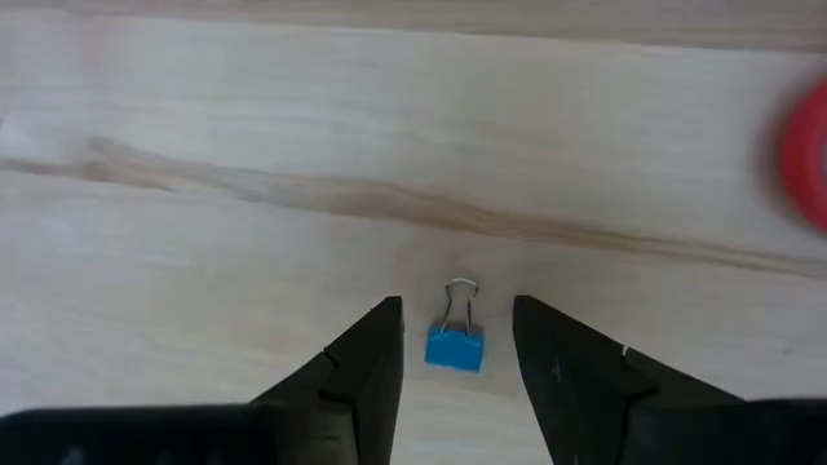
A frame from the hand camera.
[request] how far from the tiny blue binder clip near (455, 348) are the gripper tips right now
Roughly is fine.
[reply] 1 centimeter
